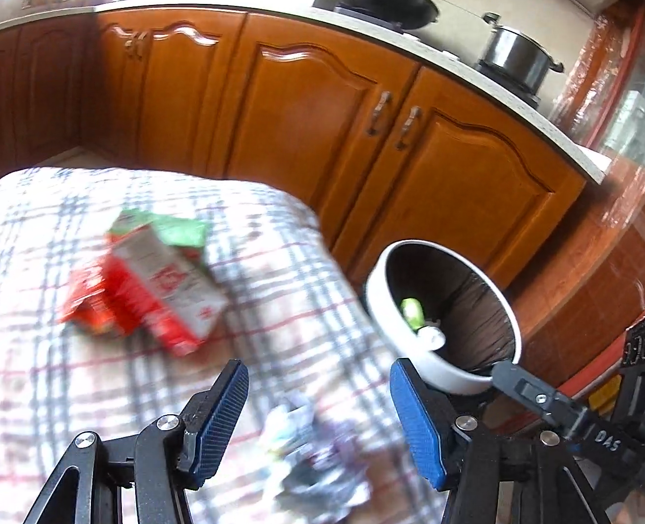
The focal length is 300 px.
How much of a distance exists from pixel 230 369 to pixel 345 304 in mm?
166

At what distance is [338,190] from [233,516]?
2.348 feet

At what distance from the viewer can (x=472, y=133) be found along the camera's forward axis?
55.7cm

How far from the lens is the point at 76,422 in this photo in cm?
12.1

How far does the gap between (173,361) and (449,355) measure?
379mm

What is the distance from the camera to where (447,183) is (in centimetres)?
63.7

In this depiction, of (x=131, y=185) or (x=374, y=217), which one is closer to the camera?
(x=131, y=185)

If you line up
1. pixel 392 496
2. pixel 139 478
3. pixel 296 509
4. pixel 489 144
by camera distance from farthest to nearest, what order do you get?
pixel 489 144 → pixel 392 496 → pixel 296 509 → pixel 139 478

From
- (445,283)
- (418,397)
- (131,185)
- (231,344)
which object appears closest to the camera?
(418,397)

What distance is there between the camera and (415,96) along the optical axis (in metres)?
0.565

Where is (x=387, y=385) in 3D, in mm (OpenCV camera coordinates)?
(51, 95, 218)

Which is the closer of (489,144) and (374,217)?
(489,144)

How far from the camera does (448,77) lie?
0.513 meters

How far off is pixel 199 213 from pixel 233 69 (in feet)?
2.001

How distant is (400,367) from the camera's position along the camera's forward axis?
4.12 inches

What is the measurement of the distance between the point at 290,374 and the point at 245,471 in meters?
0.082

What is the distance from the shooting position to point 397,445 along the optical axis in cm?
17.9

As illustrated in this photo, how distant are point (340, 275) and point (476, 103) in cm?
52.1

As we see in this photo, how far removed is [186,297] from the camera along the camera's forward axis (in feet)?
0.603

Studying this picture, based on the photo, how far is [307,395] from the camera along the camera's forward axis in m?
0.204

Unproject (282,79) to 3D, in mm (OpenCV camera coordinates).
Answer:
(-94, -453, 649)

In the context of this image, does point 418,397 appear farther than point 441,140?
No

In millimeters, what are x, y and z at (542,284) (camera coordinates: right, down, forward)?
(567, 46, 631)
